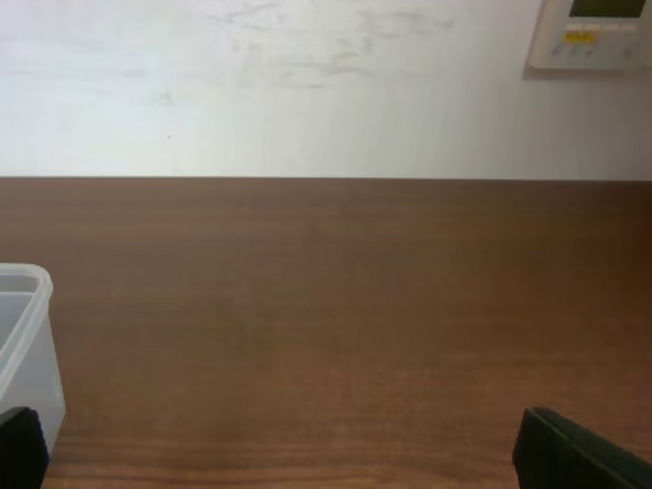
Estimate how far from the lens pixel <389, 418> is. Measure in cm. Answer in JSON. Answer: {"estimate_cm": 31.3}
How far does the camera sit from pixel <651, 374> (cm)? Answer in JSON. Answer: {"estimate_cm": 37.3}
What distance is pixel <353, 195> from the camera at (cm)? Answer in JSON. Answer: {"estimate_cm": 59.9}
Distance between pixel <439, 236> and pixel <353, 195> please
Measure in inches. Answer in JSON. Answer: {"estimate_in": 4.8}
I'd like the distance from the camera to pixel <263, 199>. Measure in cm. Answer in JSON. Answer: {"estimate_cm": 56.9}
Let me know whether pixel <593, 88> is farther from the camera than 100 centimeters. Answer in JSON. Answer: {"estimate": false}
